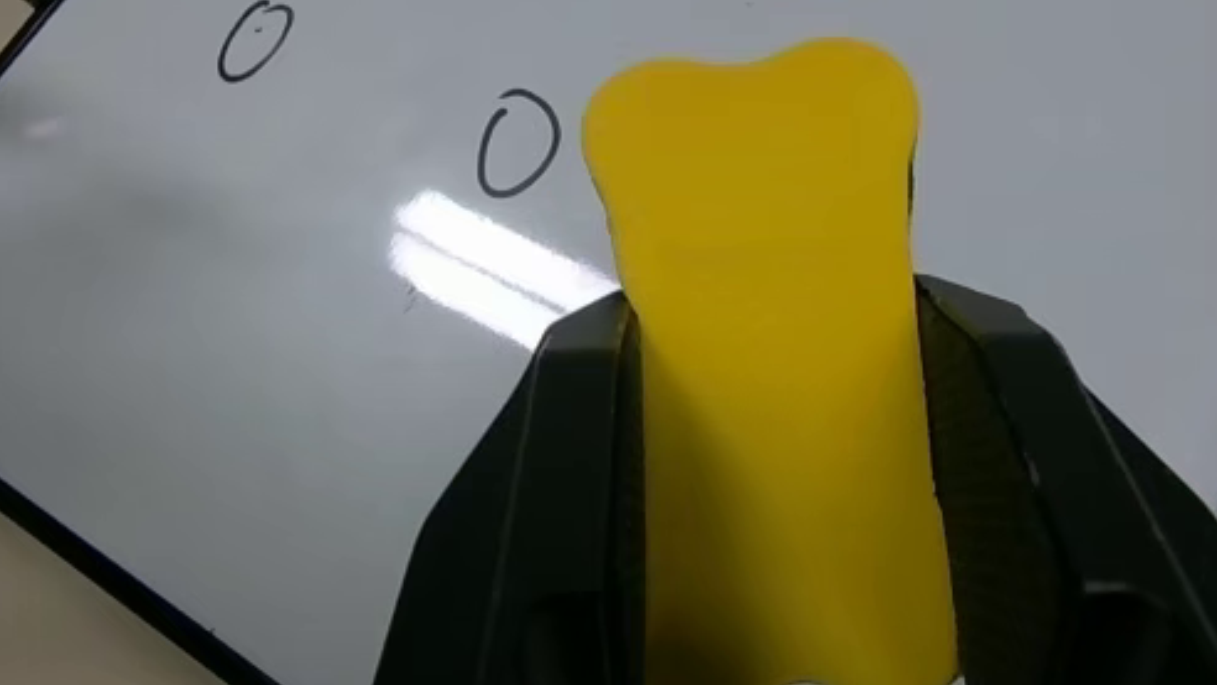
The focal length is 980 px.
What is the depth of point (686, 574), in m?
0.091
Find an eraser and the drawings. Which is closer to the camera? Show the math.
Eraser: pixel (770, 359), depth: about 9.2 cm
Drawings: pixel (520, 144), depth: about 20.2 cm
Depths: 9.2 < 20.2
Closer: eraser
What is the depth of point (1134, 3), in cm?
19.4
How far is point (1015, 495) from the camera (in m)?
0.069
